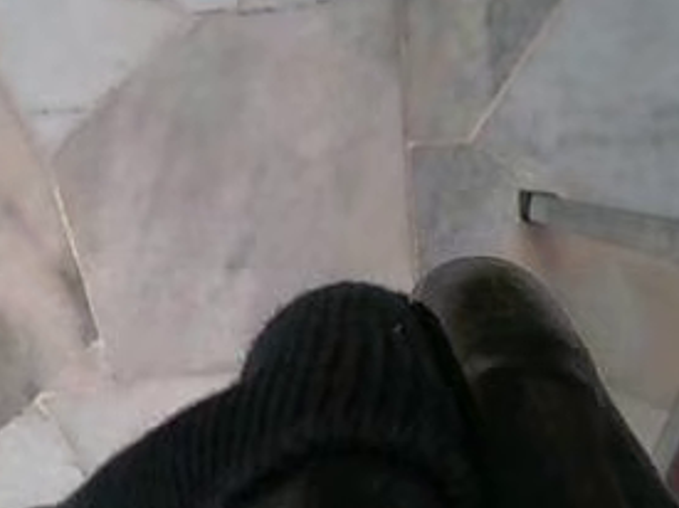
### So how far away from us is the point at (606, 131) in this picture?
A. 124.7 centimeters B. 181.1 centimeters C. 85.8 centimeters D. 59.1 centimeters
C. 85.8 centimeters

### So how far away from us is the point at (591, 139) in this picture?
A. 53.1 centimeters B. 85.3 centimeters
B. 85.3 centimeters

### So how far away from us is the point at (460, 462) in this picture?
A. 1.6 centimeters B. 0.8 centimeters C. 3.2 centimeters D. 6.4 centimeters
D. 6.4 centimeters

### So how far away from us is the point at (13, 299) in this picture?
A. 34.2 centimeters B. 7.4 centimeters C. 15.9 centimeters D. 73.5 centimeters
D. 73.5 centimeters

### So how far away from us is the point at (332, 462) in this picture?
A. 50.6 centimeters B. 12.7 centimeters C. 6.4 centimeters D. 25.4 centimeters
C. 6.4 centimeters

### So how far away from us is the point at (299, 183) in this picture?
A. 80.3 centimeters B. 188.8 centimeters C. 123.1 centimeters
A. 80.3 centimeters

